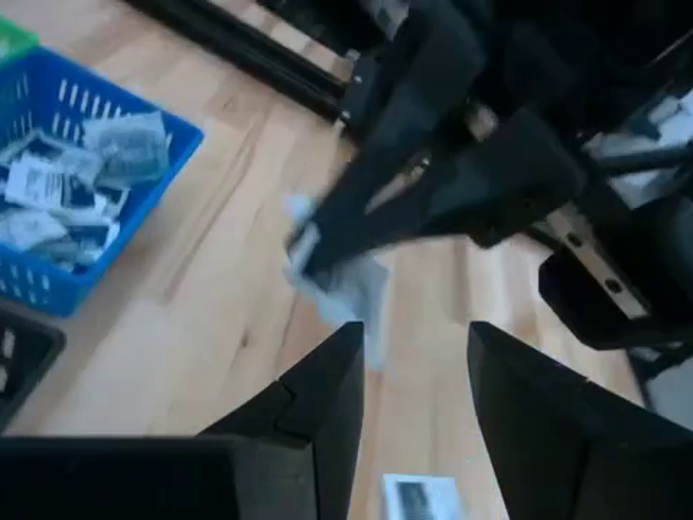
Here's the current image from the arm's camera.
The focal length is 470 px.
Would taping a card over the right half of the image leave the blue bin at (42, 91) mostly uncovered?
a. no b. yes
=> b. yes
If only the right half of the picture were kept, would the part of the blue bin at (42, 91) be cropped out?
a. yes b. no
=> a. yes
